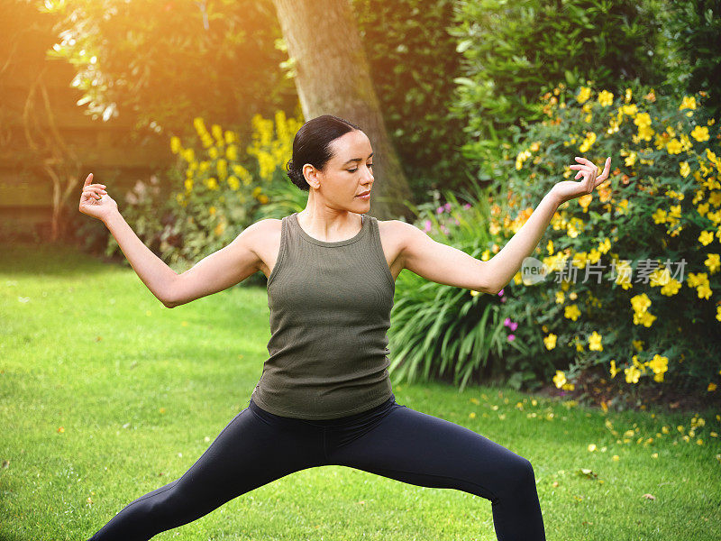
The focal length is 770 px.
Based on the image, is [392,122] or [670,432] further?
[392,122]

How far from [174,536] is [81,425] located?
158cm

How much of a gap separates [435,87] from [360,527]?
6.27m

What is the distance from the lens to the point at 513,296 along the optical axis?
5.43 m

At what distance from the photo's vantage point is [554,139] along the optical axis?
5102 millimetres

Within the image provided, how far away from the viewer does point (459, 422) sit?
4848 mm

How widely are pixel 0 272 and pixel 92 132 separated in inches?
116

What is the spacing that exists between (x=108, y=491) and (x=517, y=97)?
13.5ft

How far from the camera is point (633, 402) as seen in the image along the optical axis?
5059 mm

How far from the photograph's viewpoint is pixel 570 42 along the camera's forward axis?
586 cm

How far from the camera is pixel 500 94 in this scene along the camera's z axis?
6.18 meters

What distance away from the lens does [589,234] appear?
4.79 m

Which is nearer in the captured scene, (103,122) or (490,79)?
(490,79)

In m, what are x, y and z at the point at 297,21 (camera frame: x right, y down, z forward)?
(-0.54, -2.16, 6.70)

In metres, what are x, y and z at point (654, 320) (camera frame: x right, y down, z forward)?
(1.81, 0.31, 4.75)

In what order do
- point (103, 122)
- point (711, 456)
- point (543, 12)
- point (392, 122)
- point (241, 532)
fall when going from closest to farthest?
point (241, 532), point (711, 456), point (543, 12), point (392, 122), point (103, 122)

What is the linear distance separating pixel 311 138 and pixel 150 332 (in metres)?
4.99

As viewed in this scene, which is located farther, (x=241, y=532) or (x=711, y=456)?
(x=711, y=456)

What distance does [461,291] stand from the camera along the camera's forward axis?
5453 mm

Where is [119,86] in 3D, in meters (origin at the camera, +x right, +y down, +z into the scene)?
(-2.95, -2.25, 9.47)

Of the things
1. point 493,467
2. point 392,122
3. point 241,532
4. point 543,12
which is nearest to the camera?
point 493,467

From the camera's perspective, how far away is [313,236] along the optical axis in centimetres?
241

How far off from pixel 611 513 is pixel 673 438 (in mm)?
1157
